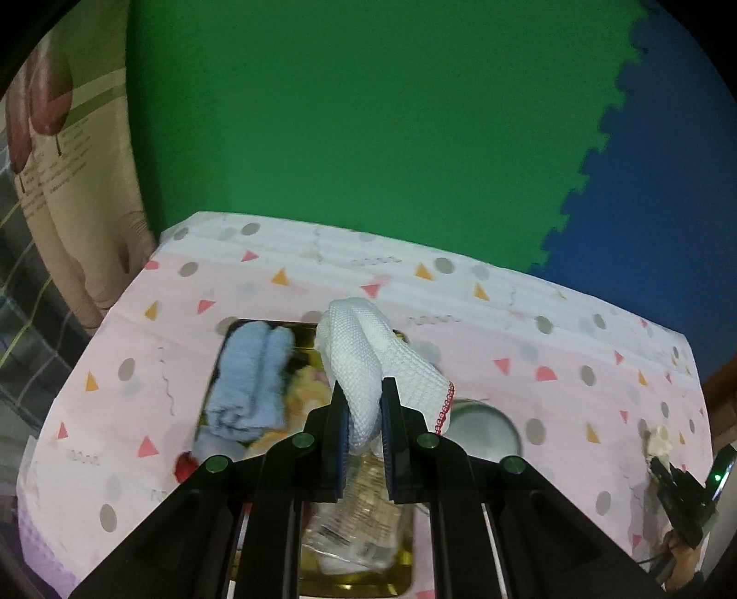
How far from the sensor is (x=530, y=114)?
24.3 cm

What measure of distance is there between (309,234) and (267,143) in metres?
0.164

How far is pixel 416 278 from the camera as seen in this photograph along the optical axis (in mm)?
380

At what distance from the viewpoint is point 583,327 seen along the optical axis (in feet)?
1.150

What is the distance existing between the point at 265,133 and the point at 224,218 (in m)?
0.175

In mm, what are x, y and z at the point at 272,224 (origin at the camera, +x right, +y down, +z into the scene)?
(-156, -145, 435)

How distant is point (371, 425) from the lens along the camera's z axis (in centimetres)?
11.1

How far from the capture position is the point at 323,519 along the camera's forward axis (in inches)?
6.28

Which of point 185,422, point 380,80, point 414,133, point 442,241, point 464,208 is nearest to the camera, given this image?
point 185,422

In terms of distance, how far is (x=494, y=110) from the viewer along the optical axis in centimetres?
25.7

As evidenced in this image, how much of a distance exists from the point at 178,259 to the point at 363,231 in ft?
0.995

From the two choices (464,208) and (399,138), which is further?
(464,208)

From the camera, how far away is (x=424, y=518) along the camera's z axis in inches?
7.91

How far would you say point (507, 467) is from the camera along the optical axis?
0.199ft

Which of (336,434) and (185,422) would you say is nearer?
(336,434)

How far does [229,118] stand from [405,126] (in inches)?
10.76

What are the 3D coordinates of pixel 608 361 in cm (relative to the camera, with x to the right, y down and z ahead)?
(37.2, 7.6, 31.5)

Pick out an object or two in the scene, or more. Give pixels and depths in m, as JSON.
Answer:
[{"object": "light blue cloth", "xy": [248, 383], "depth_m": 0.192}, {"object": "counter", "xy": [506, 322], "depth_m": 0.346}, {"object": "dark-rimmed tray", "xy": [221, 359], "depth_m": 0.221}, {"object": "white waffle-weave cloth", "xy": [369, 349], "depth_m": 0.135}, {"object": "metal bowl", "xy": [484, 423], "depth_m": 0.220}]
